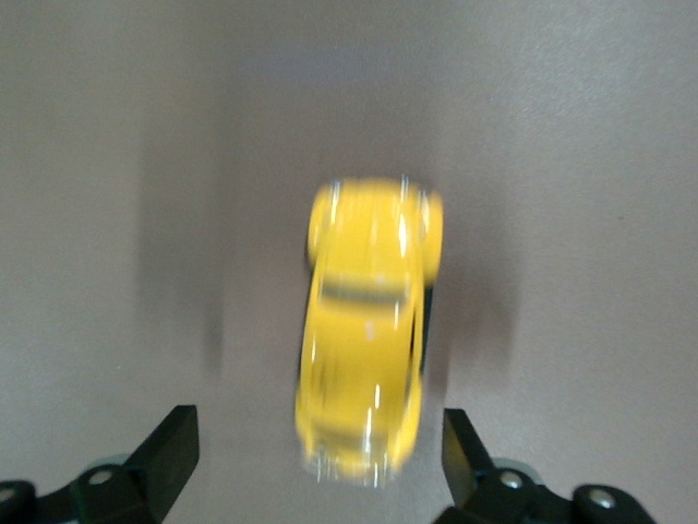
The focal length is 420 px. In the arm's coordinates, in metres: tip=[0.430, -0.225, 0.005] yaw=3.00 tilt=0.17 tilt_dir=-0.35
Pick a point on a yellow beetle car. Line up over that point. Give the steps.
Yellow beetle car: pixel (368, 333)
Spot straight below the gripper: (323, 417)
Offset right in the image ~ 0.020 m
Offset up in the image ~ 0.041 m
Image right, in the arm's axes = (cos(yaw), sin(yaw)) = (cos(3.00), sin(3.00)) = (-0.990, 0.141)
Image up, in the arm's axes = (-sin(yaw), cos(yaw)) = (-0.141, -0.990)
Move = offset right * image right + offset up * image up = 0.020 * (-0.990, 0.141) + 0.041 * (-0.141, -0.990) = (-0.026, -0.038) m
Target = tip + move = (0.430, -0.225) + (-0.026, -0.038) = (0.404, -0.263) m
Length of the move = sqrt((-0.026)**2 + (-0.038)**2) = 0.046 m
Lined up already (within 0.02 m)? 0.046 >= 0.02, so no
